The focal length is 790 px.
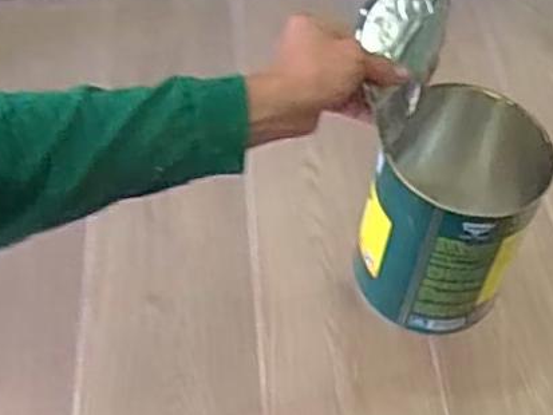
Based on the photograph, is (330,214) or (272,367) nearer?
(272,367)

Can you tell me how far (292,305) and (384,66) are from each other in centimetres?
44.7

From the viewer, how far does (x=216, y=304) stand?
101.7 centimetres

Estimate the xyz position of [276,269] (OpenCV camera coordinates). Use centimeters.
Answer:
(0.4, 7.8, 103.6)

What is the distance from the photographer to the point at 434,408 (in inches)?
36.54

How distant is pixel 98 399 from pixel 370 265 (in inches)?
14.76

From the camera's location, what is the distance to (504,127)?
0.712m

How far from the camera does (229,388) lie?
0.947 meters

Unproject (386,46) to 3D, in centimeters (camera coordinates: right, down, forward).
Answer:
(9.3, -13.8, 66.4)

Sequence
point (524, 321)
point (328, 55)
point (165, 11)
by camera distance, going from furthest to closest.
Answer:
point (165, 11) > point (524, 321) > point (328, 55)

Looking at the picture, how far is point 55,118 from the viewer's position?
0.511 meters

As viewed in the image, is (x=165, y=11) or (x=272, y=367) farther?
(x=165, y=11)

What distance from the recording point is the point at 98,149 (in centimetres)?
52.4

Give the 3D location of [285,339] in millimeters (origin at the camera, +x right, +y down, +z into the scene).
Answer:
(15, 156, 972)

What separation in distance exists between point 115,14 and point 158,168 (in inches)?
32.67

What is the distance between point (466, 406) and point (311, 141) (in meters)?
0.426

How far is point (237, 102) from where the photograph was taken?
1.803ft

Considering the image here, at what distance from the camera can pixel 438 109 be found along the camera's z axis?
739 mm

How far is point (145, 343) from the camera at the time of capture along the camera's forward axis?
1010 mm

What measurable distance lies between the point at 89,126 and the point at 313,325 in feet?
1.720

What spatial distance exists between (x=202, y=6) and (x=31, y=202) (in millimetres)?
868

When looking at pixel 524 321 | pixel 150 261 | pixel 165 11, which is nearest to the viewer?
pixel 524 321
